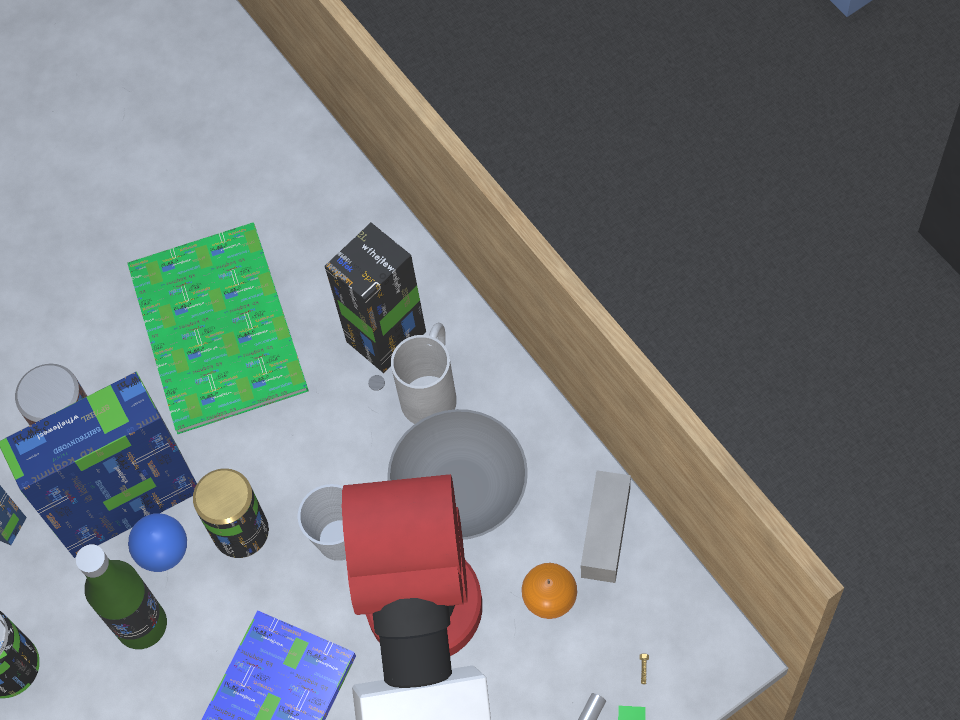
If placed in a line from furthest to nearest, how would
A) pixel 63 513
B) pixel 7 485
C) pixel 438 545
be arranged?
pixel 7 485
pixel 63 513
pixel 438 545

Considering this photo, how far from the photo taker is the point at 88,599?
1.957 metres

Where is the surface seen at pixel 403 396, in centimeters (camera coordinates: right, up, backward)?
(-8.8, -4.2, -211.7)

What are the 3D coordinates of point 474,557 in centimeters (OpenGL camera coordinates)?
(-0.6, -22.6, -210.4)

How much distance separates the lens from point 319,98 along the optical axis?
7.992ft

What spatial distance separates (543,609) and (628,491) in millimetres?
170

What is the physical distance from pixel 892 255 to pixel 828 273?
4.39 inches

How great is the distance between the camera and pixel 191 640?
2082 millimetres

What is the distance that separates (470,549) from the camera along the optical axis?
2.108m

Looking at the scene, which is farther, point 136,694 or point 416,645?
point 136,694

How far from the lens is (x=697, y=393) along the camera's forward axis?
2950 millimetres

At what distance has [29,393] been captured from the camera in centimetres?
210.3

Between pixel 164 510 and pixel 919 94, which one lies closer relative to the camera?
pixel 164 510

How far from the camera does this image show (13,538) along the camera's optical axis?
214.2 centimetres

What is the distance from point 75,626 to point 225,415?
0.301 meters

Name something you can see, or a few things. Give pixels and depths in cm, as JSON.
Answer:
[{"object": "block", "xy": [605, 526], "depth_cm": 206.4}, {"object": "bowl", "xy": [471, 463], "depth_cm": 214.9}]

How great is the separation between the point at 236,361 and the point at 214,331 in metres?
0.050

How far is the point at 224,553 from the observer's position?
211.5cm
